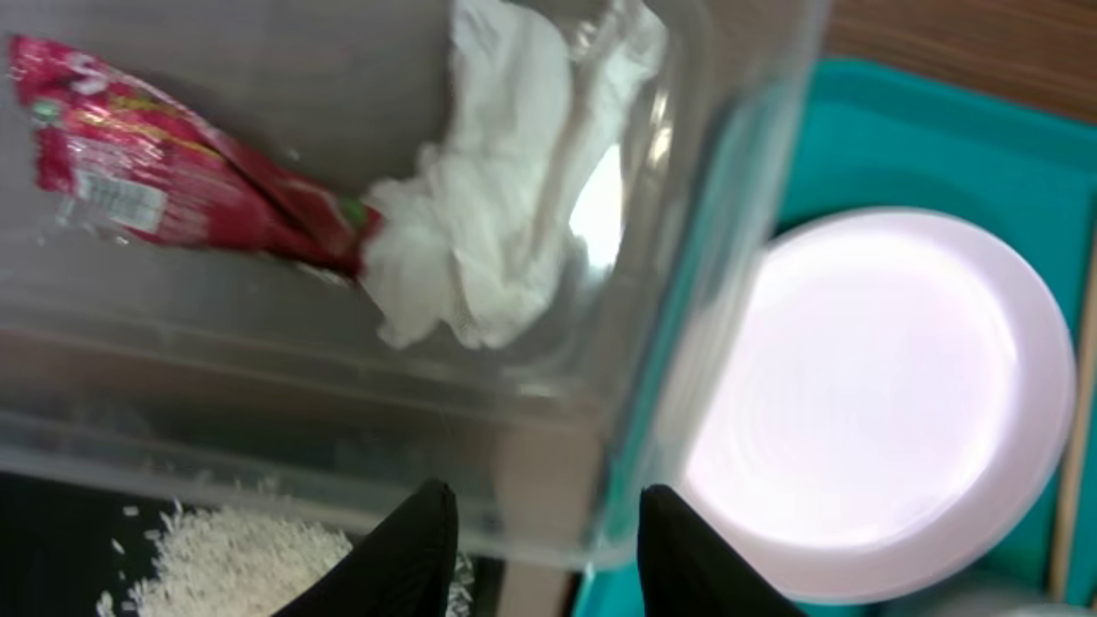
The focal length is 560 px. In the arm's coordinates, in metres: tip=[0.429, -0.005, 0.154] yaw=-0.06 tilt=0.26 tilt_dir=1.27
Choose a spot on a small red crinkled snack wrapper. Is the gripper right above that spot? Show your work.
Small red crinkled snack wrapper: at (180, 185)
Spot straight below the gripper: (527, 332)
Error right in the image: about -0.124 m
Error up in the image: about 0.054 m
Image right, in the arm's axes = (cos(yaw), sin(yaw)) = (cos(-0.06), sin(-0.06)) = (0.998, -0.060)
Image up, in the arm's axes = (-sin(yaw), cos(yaw)) = (0.060, 0.998)
Move = error right * image right + error up * image up = -0.124 * (0.998, -0.060) + 0.054 * (0.060, 0.998) = (-0.121, 0.061) m
Target = tip + move = (0.429, -0.005) + (-0.121, 0.061) = (0.308, 0.056) m
Length of the move = sqrt((-0.121)^2 + 0.061^2) = 0.136 m
Lined up (within 0.02 m)? 0.136 >= 0.02, so no
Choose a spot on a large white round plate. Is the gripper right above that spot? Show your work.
Large white round plate: at (875, 455)
Spot straight below the gripper: (527, 332)
Error right in the image: about 0.171 m
Error up in the image: about -0.070 m
Image right, in the arm's axes = (cos(yaw), sin(yaw)) = (cos(-0.06), sin(-0.06)) = (0.998, -0.060)
Image up, in the arm's axes = (-sin(yaw), cos(yaw)) = (0.060, 0.998)
Move = error right * image right + error up * image up = 0.171 * (0.998, -0.060) + (-0.070) * (0.060, 0.998) = (0.166, -0.080) m
Target = tip + move = (0.429, -0.005) + (0.166, -0.080) = (0.595, -0.085) m
Length of the move = sqrt(0.166^2 + (-0.080)^2) = 0.184 m
Lined up (within 0.02 m)? 0.184 >= 0.02, so no
